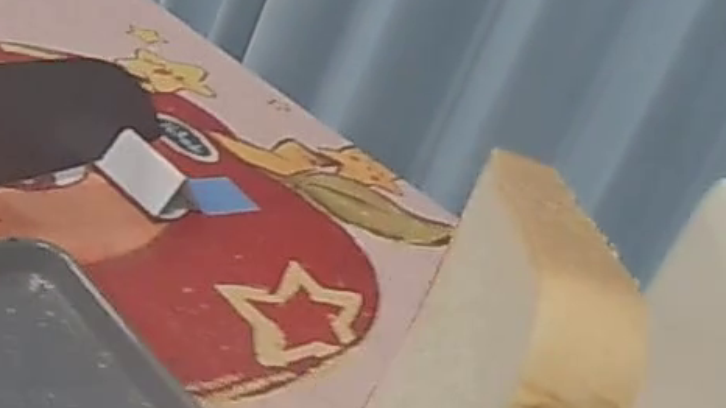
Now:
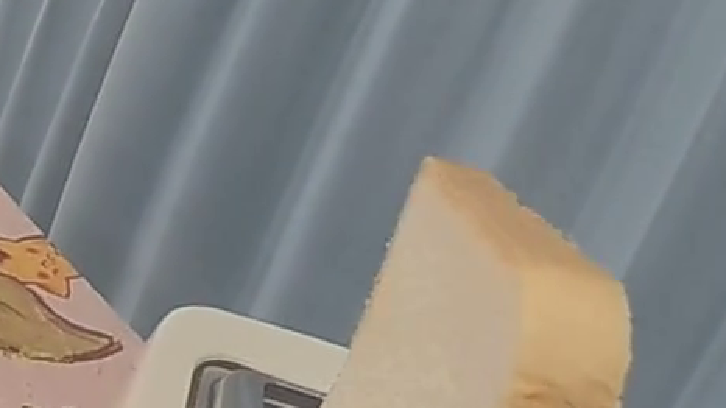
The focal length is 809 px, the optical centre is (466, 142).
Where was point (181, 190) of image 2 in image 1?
[346, 106]
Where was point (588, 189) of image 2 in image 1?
out of view
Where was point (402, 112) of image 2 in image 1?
[569, 32]
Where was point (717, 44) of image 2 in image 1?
out of view
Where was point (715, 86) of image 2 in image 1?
out of view
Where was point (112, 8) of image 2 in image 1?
out of view
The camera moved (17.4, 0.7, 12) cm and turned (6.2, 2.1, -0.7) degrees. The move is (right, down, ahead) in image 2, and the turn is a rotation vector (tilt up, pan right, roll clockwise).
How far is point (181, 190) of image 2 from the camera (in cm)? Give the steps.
Match in image 1: (346, 106)
Lens distortion: too large to triangulate
Depth ≈ 110.5 cm
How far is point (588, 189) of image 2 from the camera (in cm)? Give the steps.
Match in image 1: out of view, so can't triangulate
Depth ≈ 83.4 cm
